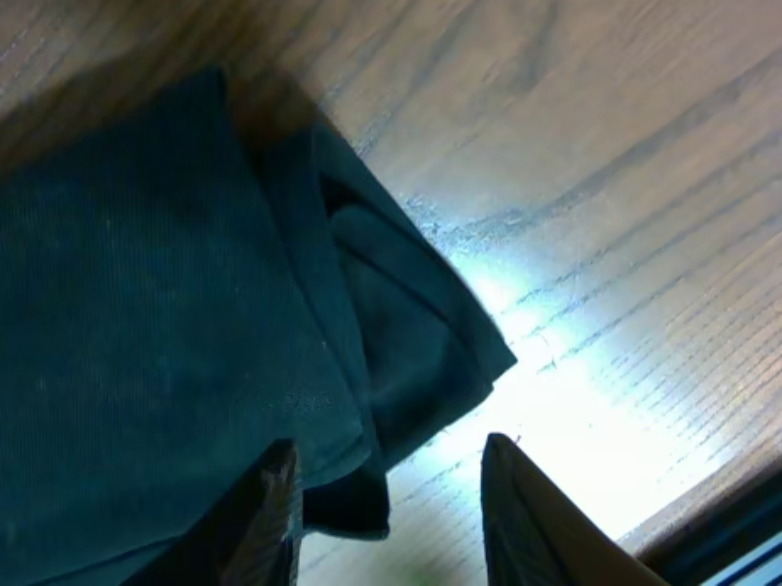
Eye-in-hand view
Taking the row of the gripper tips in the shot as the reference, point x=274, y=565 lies below it.
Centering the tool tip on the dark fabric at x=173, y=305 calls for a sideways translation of 6.2 cm left.
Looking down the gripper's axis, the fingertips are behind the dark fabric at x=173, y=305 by 6.8 cm.
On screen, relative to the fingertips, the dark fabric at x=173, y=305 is higher.
